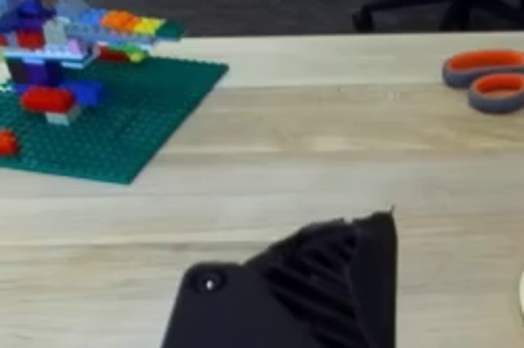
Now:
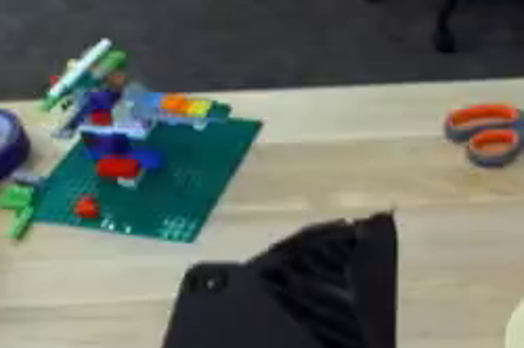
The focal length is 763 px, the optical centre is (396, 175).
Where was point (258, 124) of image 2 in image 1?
[224, 68]
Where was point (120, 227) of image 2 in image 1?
[42, 166]
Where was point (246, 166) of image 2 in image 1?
[205, 107]
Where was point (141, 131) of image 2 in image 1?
[78, 57]
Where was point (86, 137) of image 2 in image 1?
[13, 65]
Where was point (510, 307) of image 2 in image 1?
out of view
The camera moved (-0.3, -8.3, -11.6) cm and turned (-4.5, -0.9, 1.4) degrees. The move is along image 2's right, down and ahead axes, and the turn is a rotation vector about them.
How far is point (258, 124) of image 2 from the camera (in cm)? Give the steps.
Same point in image 1: (224, 68)
Lens distortion: small
Corrected for the turn = (224, 68) rotated by (4.5, 0.9, -1.4) degrees = (231, 11)
Disparity in y = 11 - 124 = -113 px
Pixels from centre = 11 - 175 = -164 px
Depth = (focal length * move down - pixels from centre * move ahead) / disparity = (763 * (-8.3) - (-164) * (-11.6)) / (-113) = (-6332.9 - 1902.4) / (-113) = -8235.3 / (-113) = 72.9 cm
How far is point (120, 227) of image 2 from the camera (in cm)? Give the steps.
Same point in image 1: (42, 166)
Lens distortion: small
Corrected for the turn = (42, 166) rotated by (4.5, 0.9, -1.4) degrees = (54, 115)
Disparity in y = 115 - 227 = -112 px
Pixels from centre = 115 - 175 = -60 px
Depth = (focal length * move down - pixels from centre * move ahead) / disparity = (763 * (-8.3) - (-60) * (-11.6)) / (-112) = (-6332.9 - 696) / (-112) = -7028.9 / (-112) = 62.8 cm
